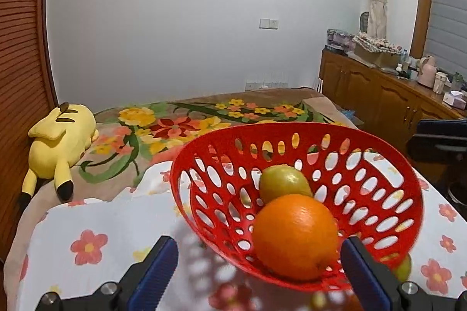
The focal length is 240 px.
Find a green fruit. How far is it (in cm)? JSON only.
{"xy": [284, 181], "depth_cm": 26.4}
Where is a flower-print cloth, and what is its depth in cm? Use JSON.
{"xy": [90, 273], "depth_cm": 19.6}
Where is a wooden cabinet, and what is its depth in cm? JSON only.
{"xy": [378, 100], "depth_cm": 155.5}
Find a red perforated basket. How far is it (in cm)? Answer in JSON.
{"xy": [282, 127], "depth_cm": 31.2}
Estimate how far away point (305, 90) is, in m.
1.471
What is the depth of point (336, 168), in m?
0.307
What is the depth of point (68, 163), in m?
0.620
